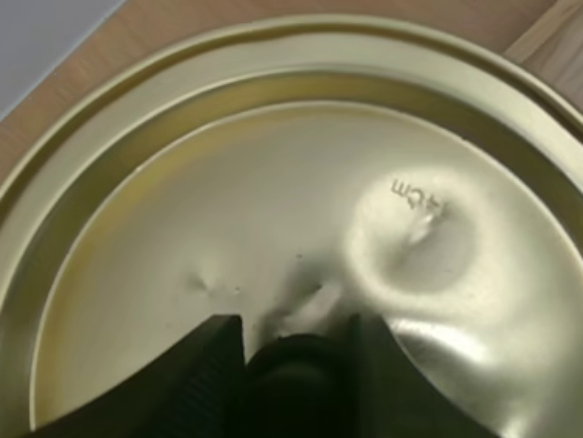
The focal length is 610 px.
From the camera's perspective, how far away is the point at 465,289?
13.3 cm

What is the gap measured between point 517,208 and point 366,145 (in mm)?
37

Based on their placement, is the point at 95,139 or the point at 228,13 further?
the point at 228,13

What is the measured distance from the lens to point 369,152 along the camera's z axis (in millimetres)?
136

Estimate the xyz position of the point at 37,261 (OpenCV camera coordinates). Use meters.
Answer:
(-0.056, 0.009, 0.143)

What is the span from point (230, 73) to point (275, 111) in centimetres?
1.3

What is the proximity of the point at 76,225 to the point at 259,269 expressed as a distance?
0.043m

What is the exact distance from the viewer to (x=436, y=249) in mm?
134

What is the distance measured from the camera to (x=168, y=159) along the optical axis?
0.143m

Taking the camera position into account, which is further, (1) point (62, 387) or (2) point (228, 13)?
(2) point (228, 13)

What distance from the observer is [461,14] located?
25.5cm

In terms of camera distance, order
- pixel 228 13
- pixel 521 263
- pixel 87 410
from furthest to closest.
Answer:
1. pixel 228 13
2. pixel 521 263
3. pixel 87 410

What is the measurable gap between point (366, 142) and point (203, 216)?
0.135 ft

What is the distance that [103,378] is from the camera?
0.489 feet

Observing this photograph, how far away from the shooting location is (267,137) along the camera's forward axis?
139mm

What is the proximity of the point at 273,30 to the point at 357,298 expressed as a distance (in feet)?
0.205

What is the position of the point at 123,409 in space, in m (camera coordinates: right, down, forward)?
(-0.023, 0.027, 0.089)

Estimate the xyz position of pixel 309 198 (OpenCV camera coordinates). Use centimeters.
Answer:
(0.4, -0.5, 13.8)

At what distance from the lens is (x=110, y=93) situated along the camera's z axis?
138mm

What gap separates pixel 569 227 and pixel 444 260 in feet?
0.094

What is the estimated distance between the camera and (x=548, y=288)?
13.0 centimetres

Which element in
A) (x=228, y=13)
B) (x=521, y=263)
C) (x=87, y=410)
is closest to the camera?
(x=87, y=410)

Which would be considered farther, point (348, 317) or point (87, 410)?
point (348, 317)
